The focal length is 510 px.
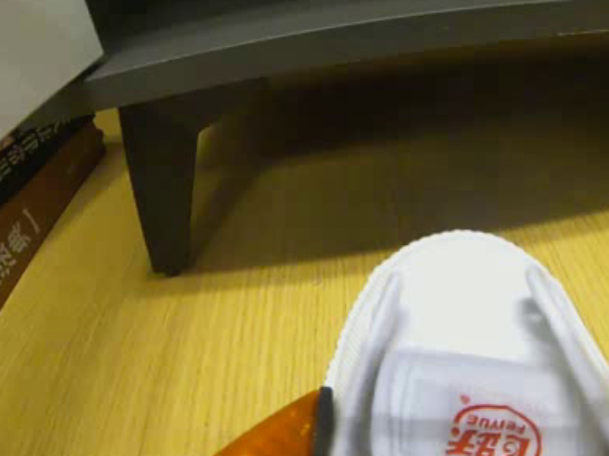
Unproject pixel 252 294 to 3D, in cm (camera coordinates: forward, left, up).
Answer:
(24.2, 2.6, -3.7)

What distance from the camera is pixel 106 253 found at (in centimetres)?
30.6

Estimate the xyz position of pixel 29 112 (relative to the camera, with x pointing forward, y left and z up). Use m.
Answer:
(0.146, 0.093, 0.040)

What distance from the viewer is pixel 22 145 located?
0.335 metres

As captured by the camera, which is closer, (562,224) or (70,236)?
(562,224)

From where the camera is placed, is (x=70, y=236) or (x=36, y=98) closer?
(x=36, y=98)

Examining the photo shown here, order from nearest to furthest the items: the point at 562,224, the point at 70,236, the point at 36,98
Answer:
the point at 36,98
the point at 562,224
the point at 70,236

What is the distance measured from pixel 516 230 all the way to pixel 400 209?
6.4 centimetres

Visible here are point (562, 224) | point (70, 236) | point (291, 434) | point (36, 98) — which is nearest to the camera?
point (291, 434)

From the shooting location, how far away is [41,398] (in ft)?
0.705

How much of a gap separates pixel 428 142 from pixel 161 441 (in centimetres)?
25.0

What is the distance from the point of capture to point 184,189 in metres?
0.264

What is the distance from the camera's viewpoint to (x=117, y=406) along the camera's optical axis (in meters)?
0.202

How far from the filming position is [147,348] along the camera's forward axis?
0.229m

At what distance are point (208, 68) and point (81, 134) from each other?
0.279 metres

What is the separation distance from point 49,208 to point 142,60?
0.230 m

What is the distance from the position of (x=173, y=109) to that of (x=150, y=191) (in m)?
0.048

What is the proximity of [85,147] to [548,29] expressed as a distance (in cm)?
37.6

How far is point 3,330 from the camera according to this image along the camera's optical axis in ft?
0.871

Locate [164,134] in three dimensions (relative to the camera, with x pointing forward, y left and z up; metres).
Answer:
(0.244, 0.072, 0.052)

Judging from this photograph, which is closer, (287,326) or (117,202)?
(287,326)

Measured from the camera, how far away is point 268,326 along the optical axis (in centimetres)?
22.3

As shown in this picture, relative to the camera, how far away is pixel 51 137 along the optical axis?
364 millimetres
